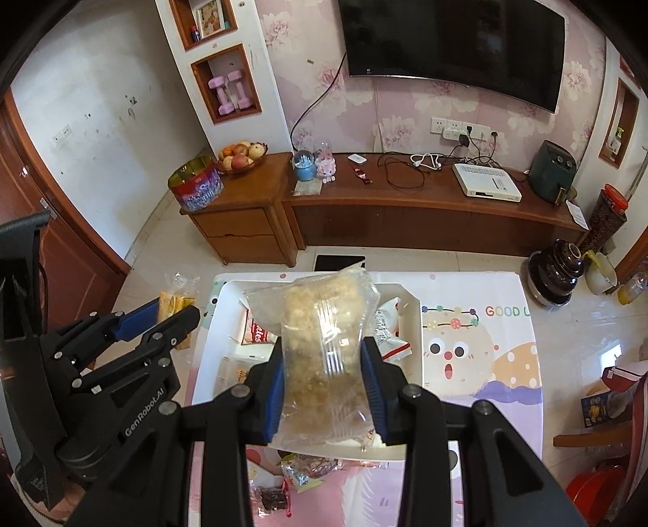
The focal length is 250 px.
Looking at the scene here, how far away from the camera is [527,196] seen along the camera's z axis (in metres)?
0.92

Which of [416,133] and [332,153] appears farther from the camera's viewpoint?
[332,153]

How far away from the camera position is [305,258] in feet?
4.44

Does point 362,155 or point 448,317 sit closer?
point 448,317

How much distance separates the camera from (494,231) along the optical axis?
102.1 centimetres

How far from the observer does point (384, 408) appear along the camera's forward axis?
2.94 inches

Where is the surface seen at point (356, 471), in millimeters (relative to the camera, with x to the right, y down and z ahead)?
(47, 286, 285)

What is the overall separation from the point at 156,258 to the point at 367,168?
1.62 meters

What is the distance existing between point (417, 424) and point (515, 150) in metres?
1.56

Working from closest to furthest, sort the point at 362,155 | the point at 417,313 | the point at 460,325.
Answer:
the point at 417,313
the point at 460,325
the point at 362,155

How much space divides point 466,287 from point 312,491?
1.456 feet

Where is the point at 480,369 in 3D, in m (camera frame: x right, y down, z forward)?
(0.259, 0.151, 0.333)

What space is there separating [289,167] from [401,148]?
60.5 cm

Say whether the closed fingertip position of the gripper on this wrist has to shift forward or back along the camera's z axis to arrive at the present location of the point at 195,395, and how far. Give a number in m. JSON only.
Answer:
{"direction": "forward", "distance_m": 0.165}

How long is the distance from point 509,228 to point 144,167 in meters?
2.70

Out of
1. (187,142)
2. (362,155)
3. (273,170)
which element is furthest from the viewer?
(187,142)

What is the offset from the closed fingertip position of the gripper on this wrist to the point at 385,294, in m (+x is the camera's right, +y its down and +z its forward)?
(0.090, -0.013, 0.238)

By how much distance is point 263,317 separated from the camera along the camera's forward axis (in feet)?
0.41

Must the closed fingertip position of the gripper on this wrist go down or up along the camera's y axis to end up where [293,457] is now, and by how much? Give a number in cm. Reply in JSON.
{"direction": "down", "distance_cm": 21.9}

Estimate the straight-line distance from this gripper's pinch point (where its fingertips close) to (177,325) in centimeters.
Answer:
10.0

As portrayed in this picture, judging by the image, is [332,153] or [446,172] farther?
[332,153]

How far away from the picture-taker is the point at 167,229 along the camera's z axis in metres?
1.75

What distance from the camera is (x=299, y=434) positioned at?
111 millimetres

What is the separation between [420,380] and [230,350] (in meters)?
0.31

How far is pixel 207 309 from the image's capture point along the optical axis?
0.47 meters

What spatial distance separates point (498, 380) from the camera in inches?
12.41

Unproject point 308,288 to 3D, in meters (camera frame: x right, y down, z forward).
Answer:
(-0.008, 0.004, 0.123)
